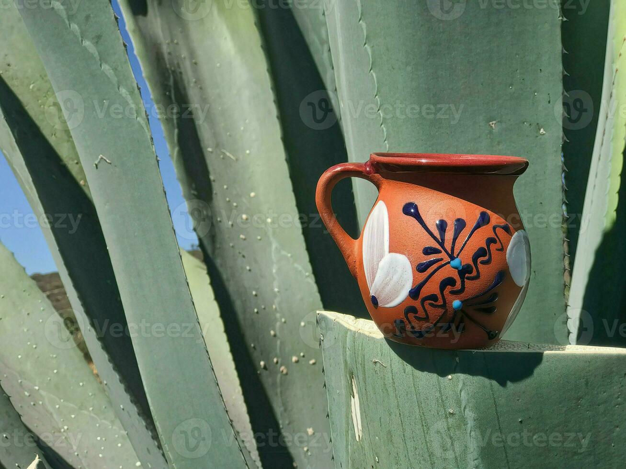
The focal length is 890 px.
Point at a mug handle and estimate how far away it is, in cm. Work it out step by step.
Position in the image: (327, 206)
Edges: (344, 162), (350, 273)
Size in pixels = sqrt((350 - 344)^2 + (273 - 162)^2) = 111 px
Real size ≈ 5.4 cm
Depth = focal length * real size / size in pixels = 890 * 5.4 / 111 = 43.3 cm
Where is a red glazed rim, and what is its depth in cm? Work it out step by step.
Position in the image: (449, 163)
Edges: (369, 162), (528, 165)
Size in pixels = sqrt((528 - 369)^2 + (165 - 162)^2) = 159 px
Real size ≈ 7.1 cm
Depth = focal length * real size / size in pixels = 890 * 7.1 / 159 = 39.7 cm
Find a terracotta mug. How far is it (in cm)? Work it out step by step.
Position in the image: (438, 245)
Edges: (379, 153), (495, 340)
Size in pixels = sqrt((495 - 379)^2 + (340 - 153)^2) = 220 px
Real size ≈ 10.0 cm
Depth = focal length * real size / size in pixels = 890 * 10.0 / 220 = 40.5 cm
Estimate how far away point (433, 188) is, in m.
0.402
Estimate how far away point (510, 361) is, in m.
0.400
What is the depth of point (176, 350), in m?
0.539
